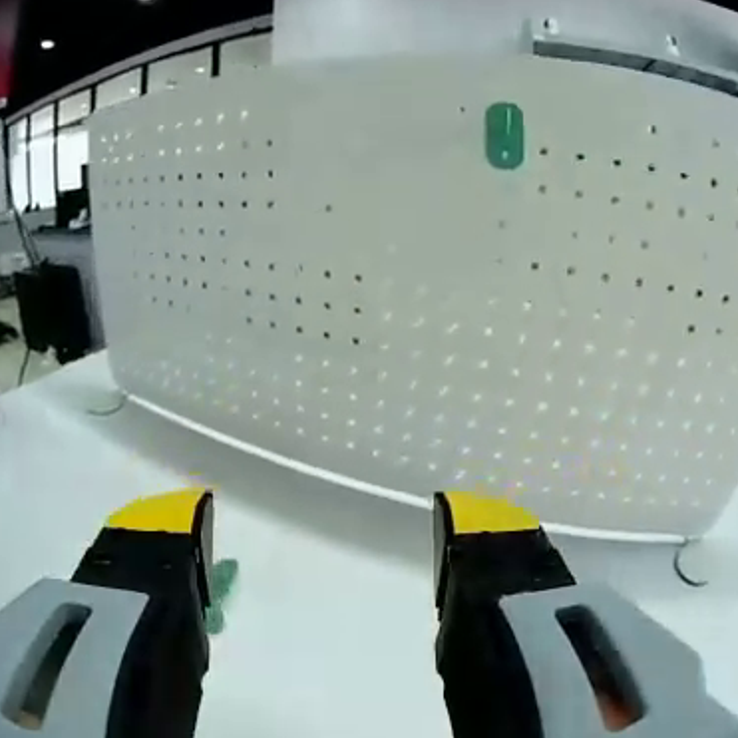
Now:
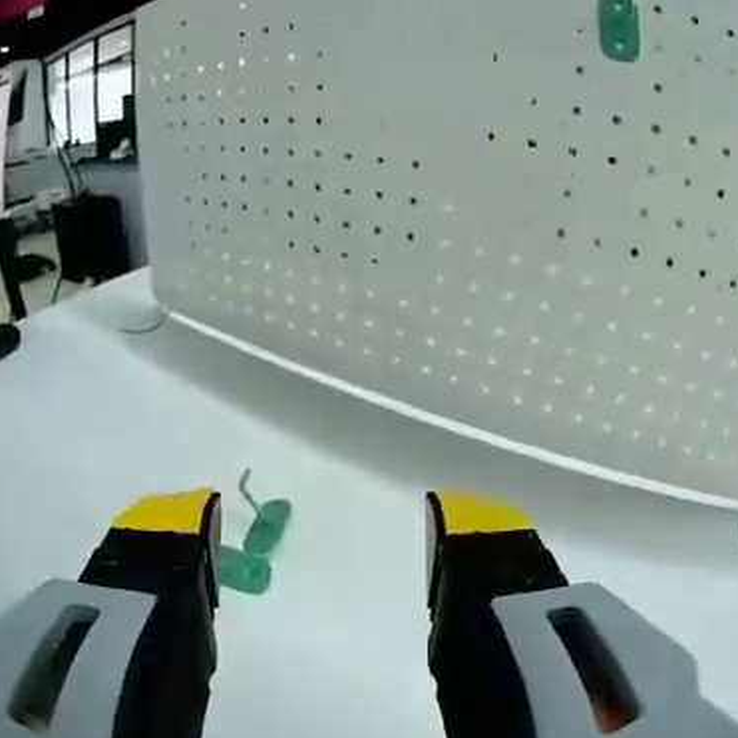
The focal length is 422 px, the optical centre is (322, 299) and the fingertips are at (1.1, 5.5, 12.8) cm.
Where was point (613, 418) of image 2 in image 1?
[558, 457]
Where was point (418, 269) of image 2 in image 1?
[359, 342]
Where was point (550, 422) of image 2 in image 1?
[500, 466]
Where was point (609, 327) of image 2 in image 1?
[547, 377]
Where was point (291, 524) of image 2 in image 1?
[239, 582]
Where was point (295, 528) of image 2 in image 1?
[244, 587]
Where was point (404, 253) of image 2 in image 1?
[345, 329]
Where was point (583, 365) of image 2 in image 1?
[525, 413]
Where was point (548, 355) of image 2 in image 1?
[490, 408]
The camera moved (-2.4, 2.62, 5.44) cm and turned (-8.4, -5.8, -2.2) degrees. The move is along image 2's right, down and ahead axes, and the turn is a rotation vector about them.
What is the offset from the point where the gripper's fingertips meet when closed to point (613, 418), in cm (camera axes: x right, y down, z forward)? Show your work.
Same point in image 1: (558, 457)
Lens distortion: too large to triangulate
Depth ≈ 24.4 cm
Right of the camera ≈ 21.2 cm
Down from the camera ≈ 8.7 cm
From the fingertips = (right, down, depth) - fingertips = (21.2, 8.7, 24.4) - (1.1, 5.5, 12.8) = (20.1, 3.2, 11.6) cm
Is that point where the fingertips would close? no
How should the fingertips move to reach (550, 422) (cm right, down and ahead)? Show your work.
Same point in image 1: (500, 466)
Lens distortion: too large to triangulate
Depth ≈ 27.5 cm
Right of the camera ≈ 17.1 cm
Down from the camera ≈ 9.3 cm
From the fingertips = (right, down, depth) - fingertips = (17.1, 9.3, 27.5) - (1.1, 5.5, 12.8) = (16.0, 3.8, 14.7) cm
Is that point where the fingertips would close? no
